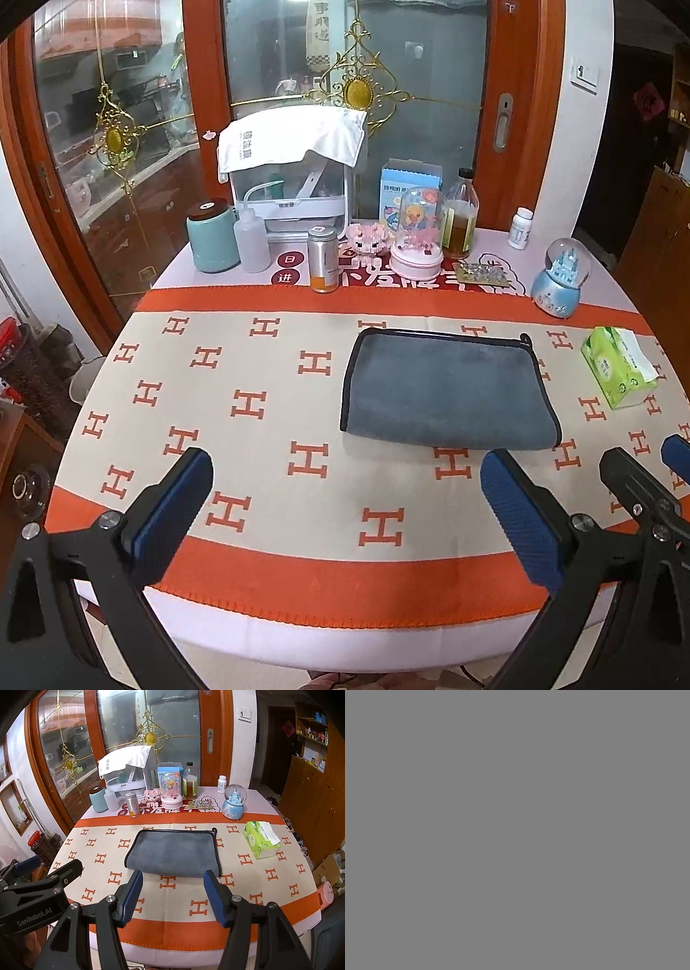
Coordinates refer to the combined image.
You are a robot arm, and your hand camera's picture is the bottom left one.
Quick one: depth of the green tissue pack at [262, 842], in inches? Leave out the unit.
14.4
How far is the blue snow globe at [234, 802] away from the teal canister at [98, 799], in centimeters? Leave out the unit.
67.3
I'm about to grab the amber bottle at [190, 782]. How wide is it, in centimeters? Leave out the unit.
7.4
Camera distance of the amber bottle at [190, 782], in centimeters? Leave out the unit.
60.3
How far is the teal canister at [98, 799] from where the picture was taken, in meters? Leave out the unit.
0.608
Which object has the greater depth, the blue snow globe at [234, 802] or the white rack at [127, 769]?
white rack
